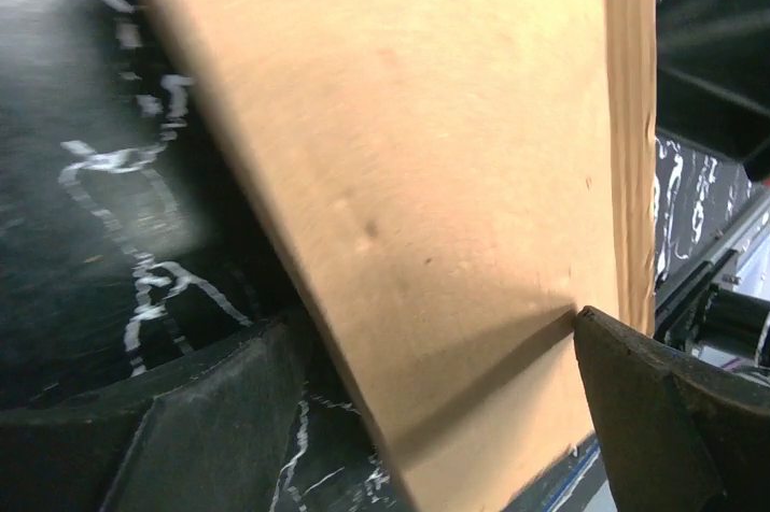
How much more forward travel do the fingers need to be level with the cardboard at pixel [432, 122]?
7 mm
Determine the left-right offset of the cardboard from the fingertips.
Left: 1 mm
